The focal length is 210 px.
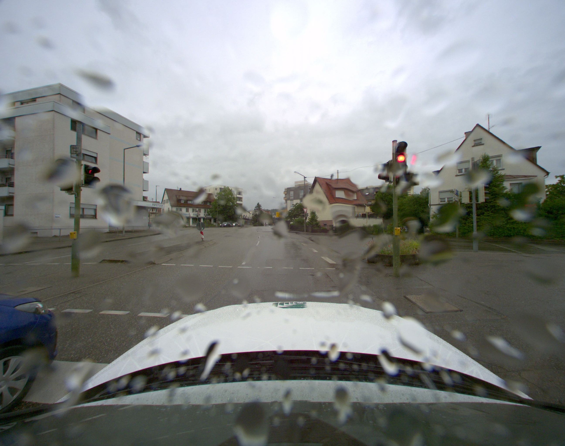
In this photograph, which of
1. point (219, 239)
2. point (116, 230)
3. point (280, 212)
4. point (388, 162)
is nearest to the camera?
point (388, 162)

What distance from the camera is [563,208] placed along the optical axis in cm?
1610

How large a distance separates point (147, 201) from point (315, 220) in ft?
80.8

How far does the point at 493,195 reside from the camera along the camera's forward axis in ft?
60.3

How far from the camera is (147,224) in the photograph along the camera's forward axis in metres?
32.3

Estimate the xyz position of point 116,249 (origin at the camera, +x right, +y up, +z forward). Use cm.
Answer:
(-934, -151, 1162)

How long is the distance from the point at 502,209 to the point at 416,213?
1021 centimetres

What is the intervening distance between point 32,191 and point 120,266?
938 inches

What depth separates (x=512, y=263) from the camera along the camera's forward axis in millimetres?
6420

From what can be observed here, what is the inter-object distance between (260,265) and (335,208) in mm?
26866

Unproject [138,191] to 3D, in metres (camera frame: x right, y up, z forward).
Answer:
(-21.53, 4.29, 30.73)

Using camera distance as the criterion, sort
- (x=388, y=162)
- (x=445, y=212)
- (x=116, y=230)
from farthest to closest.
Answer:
(x=116, y=230)
(x=445, y=212)
(x=388, y=162)

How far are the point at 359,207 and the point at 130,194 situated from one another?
34.6 metres

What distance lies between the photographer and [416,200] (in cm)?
2826

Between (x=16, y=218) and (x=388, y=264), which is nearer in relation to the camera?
(x=388, y=264)

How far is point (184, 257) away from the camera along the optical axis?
29.5 feet

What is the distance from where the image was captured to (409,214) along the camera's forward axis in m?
28.4

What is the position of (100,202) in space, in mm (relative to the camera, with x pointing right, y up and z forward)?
(-21095, 2130, 24018)

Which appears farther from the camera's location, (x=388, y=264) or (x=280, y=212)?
(x=280, y=212)

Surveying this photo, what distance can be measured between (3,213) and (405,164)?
21.1 metres

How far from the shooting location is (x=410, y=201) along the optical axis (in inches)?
1152

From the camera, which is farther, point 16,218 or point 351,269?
point 16,218

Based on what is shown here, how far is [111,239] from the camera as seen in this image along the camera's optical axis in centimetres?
1673
